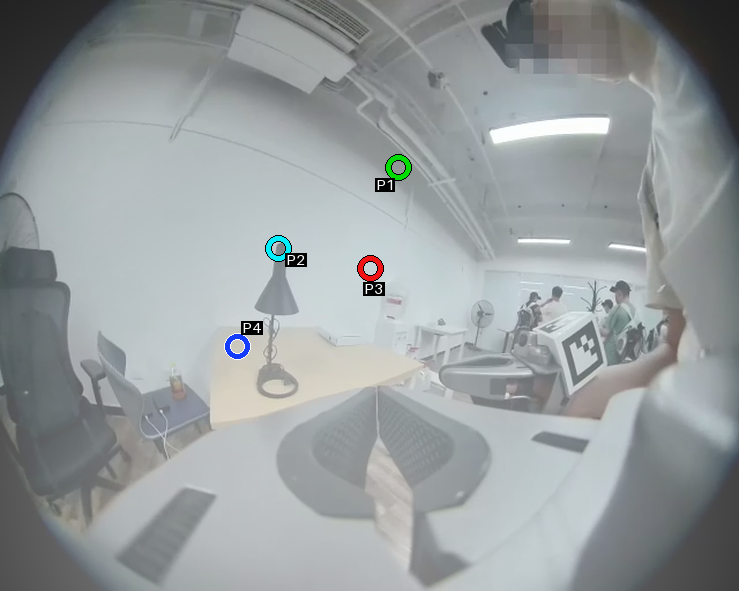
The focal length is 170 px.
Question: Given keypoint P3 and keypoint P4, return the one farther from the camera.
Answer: keypoint P3

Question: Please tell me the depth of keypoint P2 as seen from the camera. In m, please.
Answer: approximately 0.60 m

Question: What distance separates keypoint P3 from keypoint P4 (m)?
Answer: approximately 1.49 m

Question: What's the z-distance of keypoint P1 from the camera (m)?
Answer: approximately 2.12 m

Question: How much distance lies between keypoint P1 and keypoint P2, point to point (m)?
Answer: approximately 2.36 m

